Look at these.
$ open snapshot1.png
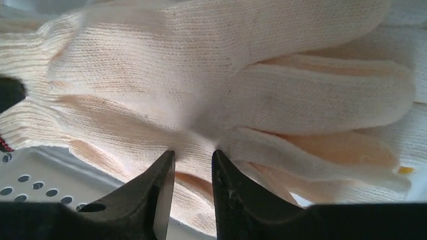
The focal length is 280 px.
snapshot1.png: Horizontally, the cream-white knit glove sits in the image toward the left.
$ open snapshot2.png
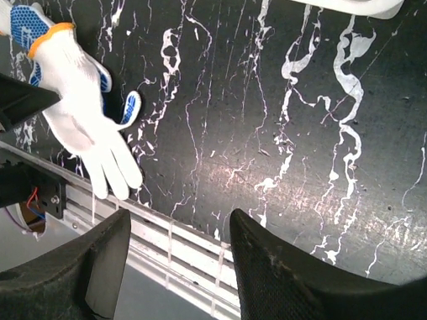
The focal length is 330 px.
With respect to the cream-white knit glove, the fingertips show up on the right side of the frame.
